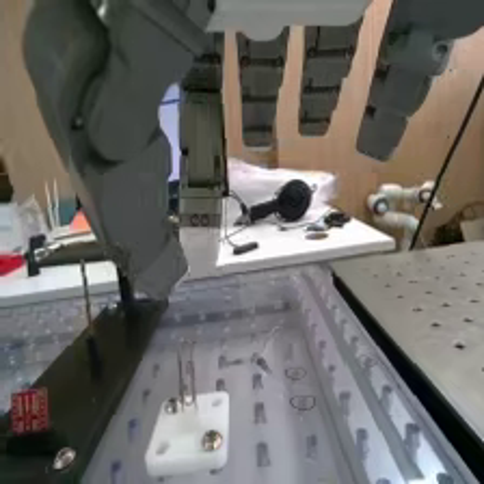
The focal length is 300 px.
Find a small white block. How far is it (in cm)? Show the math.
Position in the image: (189, 435)
Opposite edges: (152, 434), (227, 434)
Apparent size = 227 − 152 = 75 px
True size ≈ 4.1 cm
Depth = focal length × true size / apparent size = 300 × 4.1 / 75 = 16.4 cm
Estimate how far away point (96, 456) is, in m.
0.16
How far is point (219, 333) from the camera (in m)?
0.26
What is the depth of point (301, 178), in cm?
109.2
